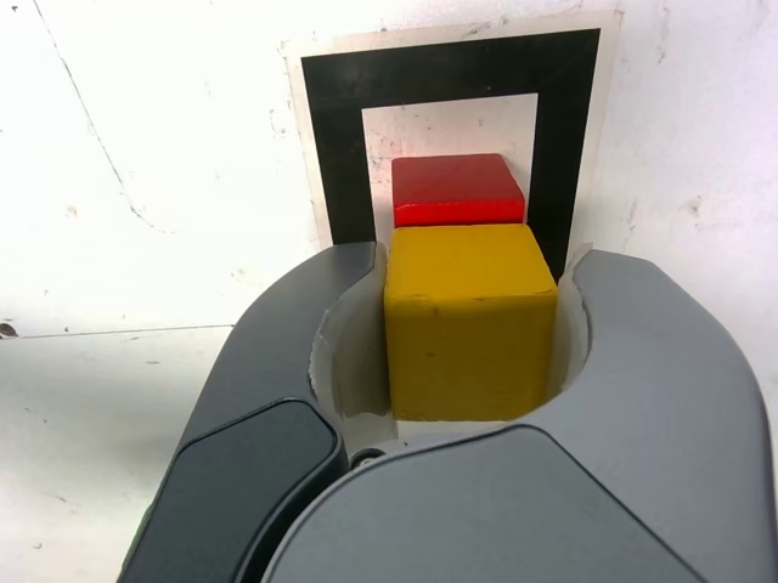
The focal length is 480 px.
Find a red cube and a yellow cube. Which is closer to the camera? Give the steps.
Red cube: pixel (457, 188), depth ≈ 15.1 cm
Yellow cube: pixel (467, 317), depth ≈ 10.6 cm
Compare the depths: 10.6 < 15.1
Closer: yellow cube
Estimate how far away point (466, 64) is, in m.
0.157
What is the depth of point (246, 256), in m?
0.201
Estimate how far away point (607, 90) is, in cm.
16.2
